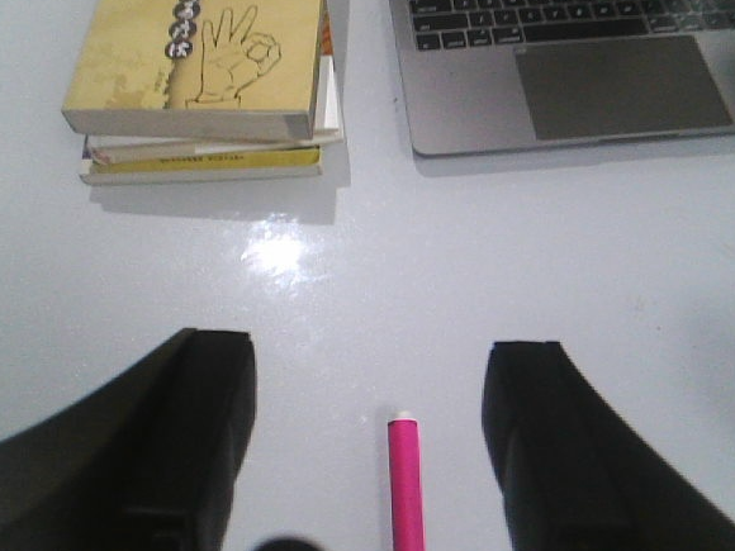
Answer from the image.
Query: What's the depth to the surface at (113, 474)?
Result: 78 mm or so.
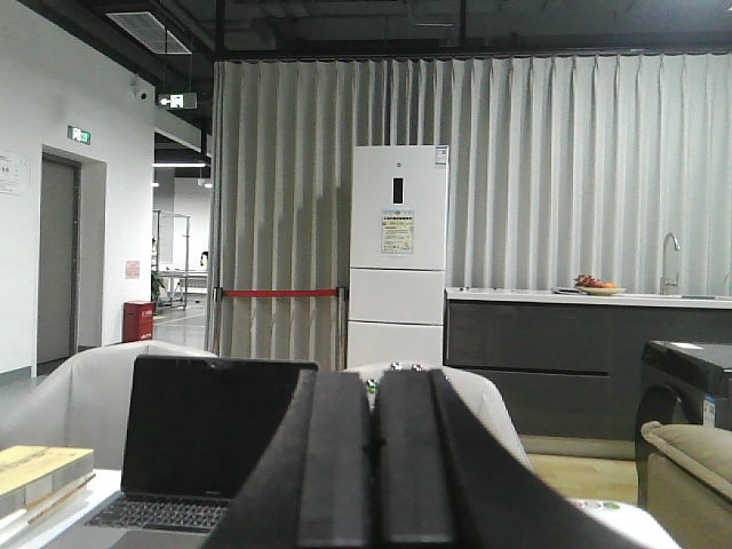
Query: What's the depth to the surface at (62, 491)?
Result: 816 mm or so.
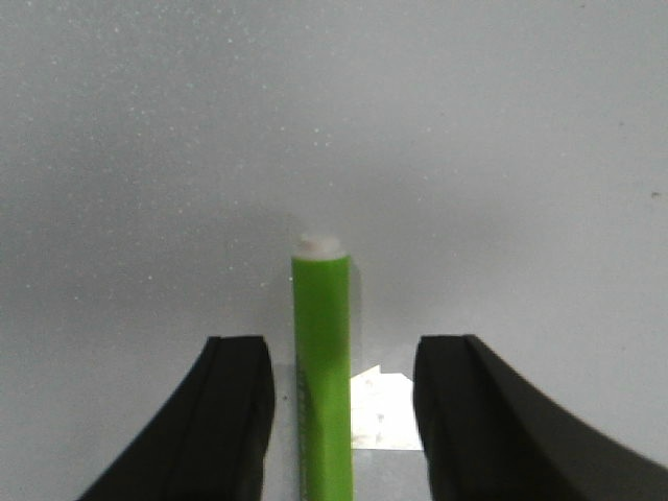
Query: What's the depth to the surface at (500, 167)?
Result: 152 mm or so.
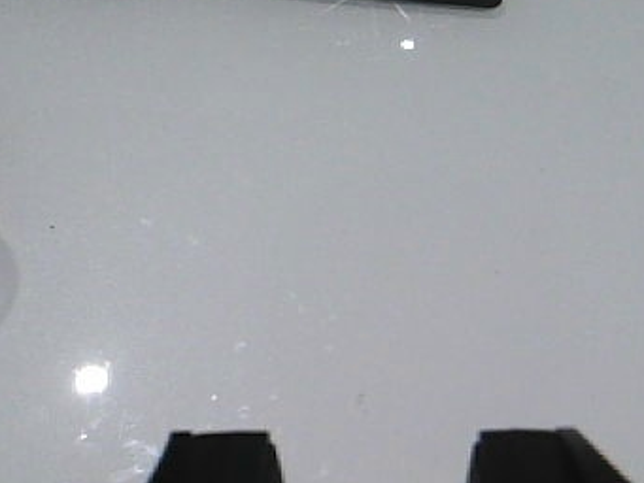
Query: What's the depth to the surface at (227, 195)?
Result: 500 mm or so.
